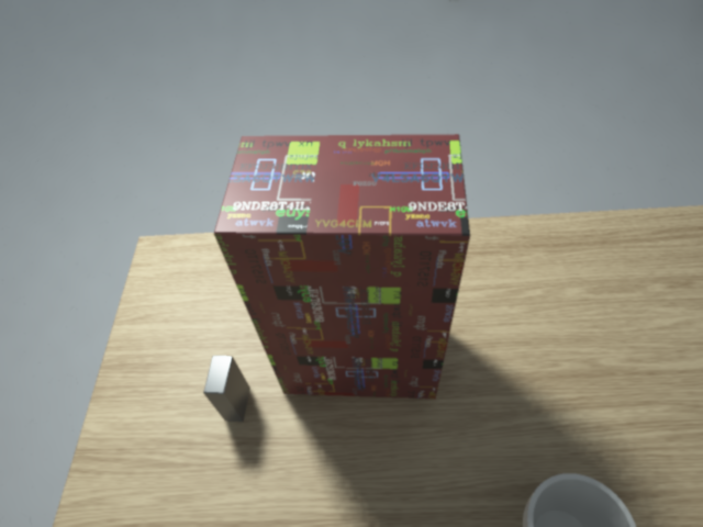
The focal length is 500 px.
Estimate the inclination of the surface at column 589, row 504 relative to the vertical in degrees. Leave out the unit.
16
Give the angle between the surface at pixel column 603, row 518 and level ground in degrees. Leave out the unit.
75
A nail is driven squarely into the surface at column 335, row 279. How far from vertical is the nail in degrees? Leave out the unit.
90
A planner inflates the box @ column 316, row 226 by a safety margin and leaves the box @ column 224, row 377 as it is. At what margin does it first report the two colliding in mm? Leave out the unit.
30
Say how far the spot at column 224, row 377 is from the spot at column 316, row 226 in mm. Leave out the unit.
174
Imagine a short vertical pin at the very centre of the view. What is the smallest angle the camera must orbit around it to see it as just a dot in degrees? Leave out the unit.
37
